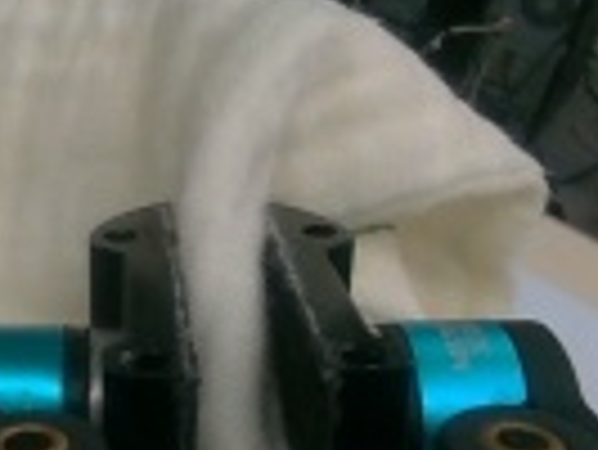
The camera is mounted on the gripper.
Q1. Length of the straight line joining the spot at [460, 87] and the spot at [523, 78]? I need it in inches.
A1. 4.3 in

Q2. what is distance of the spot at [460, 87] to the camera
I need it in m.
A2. 1.831 m

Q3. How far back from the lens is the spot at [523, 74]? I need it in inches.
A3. 69.9 in

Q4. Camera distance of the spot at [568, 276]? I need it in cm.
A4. 42.1 cm

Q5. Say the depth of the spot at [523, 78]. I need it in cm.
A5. 177.7 cm

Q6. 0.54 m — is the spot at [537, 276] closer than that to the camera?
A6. yes

